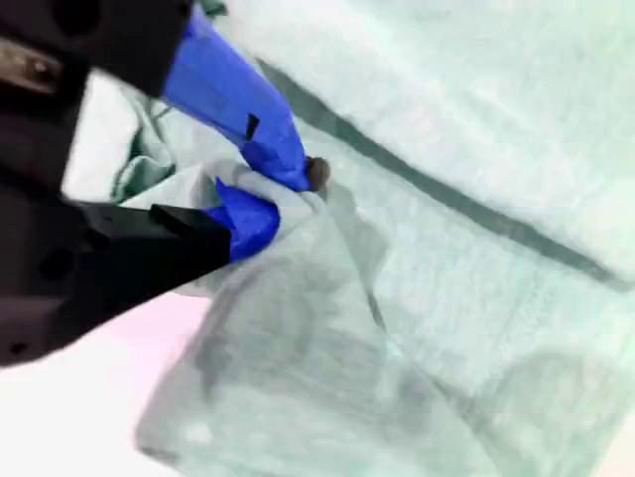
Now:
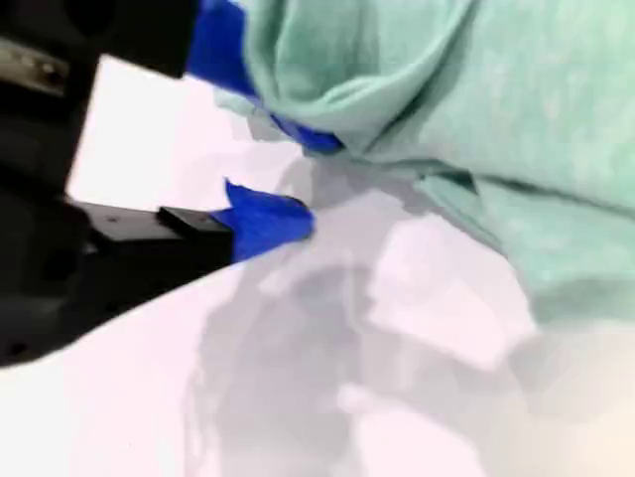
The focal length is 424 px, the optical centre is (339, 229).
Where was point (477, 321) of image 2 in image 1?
[126, 385]
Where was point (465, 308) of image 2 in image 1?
[123, 376]
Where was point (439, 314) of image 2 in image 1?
[112, 378]
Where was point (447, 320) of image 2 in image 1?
[115, 382]
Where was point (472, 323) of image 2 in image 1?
[124, 385]
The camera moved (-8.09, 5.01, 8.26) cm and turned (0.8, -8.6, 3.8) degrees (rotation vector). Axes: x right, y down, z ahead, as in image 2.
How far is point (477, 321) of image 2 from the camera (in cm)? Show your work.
In image 1: (126, 385)
Lens distortion: too large to triangulate
Estimated depth ≈ 9.3 cm
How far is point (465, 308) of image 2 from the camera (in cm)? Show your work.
In image 1: (123, 376)
Lens distortion: too large to triangulate
Estimated depth ≈ 9.5 cm
